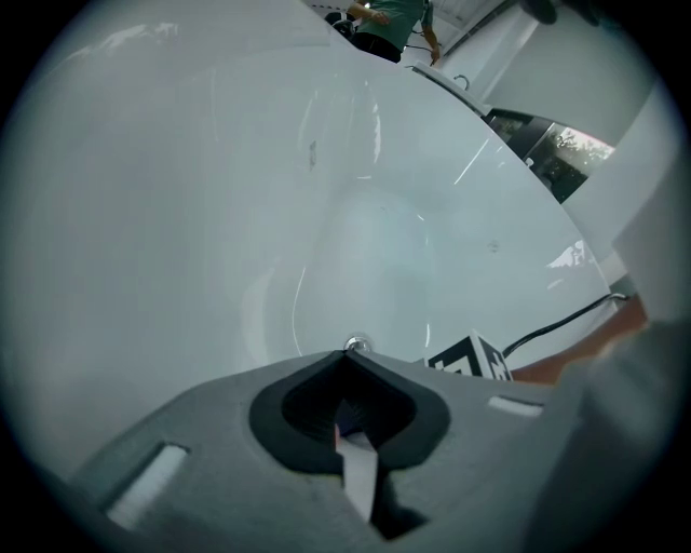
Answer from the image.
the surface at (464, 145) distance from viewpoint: 18.3 inches.
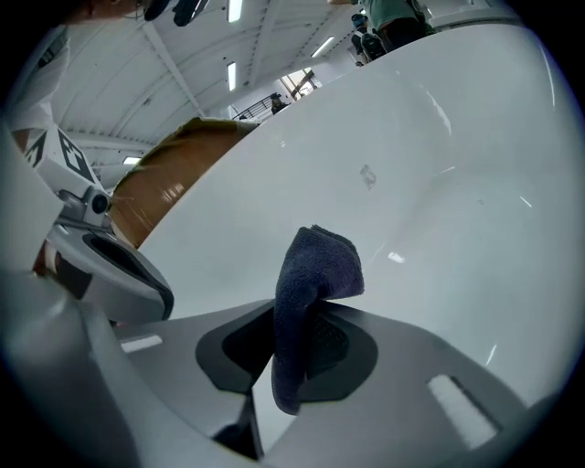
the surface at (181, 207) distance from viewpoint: 7.6 inches.
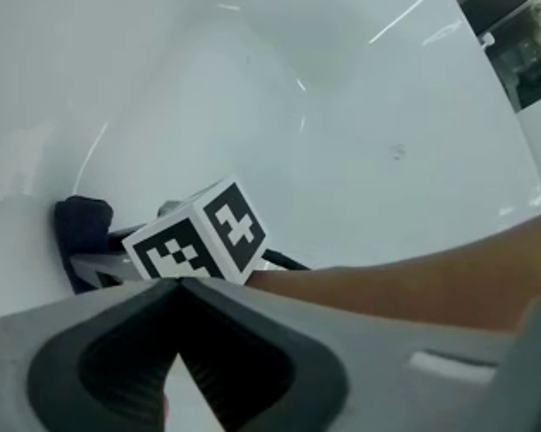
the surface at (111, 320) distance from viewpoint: 2.7 inches.
